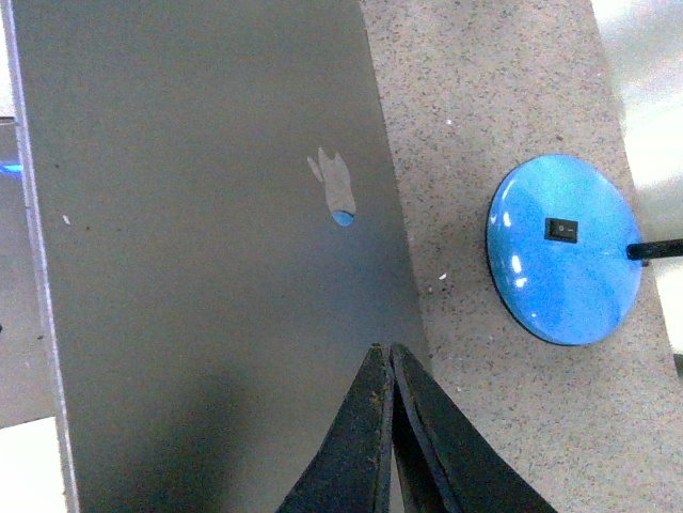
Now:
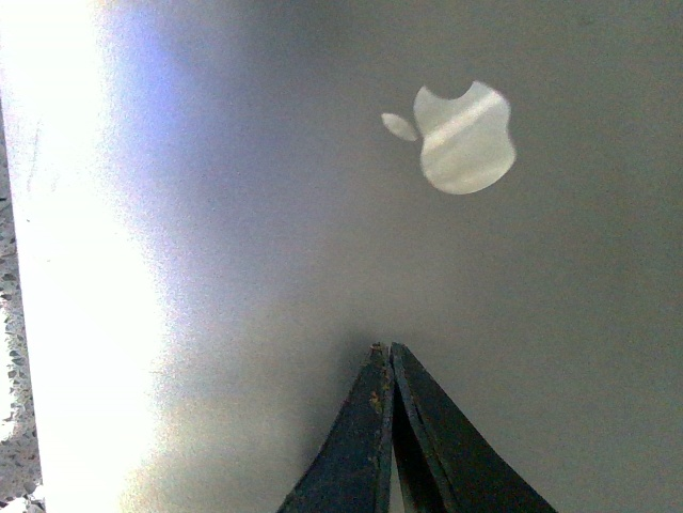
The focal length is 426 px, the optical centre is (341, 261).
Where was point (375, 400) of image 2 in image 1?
on the gripper
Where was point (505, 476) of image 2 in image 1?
on the gripper
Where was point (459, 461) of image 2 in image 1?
on the gripper
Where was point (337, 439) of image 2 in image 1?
on the gripper
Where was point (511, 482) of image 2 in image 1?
on the gripper
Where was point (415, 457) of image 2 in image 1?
on the gripper
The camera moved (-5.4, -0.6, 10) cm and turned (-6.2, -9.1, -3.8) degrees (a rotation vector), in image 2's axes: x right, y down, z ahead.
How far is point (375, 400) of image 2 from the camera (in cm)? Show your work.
In image 1: it moves with the camera, so can't triangulate
Depth by eye ≈ 7.6 cm
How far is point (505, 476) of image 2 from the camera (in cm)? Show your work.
In image 1: it moves with the camera, so can't triangulate
Depth by eye ≈ 6.2 cm
